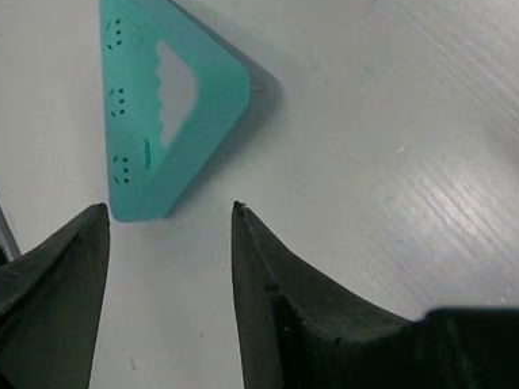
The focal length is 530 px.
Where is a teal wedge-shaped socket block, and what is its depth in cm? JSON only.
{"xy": [178, 91], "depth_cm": 26.7}
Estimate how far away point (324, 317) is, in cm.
7.2
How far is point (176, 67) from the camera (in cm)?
26.8
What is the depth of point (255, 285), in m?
0.091
